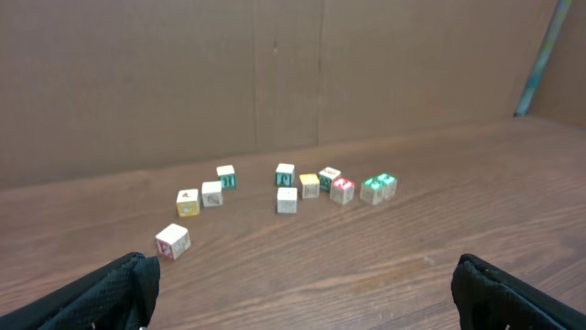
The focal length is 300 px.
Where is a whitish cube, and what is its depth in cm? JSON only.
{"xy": [171, 239], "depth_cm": 37.3}
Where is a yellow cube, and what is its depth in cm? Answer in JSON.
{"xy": [309, 180], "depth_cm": 50.8}
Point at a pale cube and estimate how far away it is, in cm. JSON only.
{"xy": [287, 192], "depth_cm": 47.2}
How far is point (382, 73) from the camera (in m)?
0.693
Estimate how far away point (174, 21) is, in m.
0.517
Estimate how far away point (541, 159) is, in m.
0.653
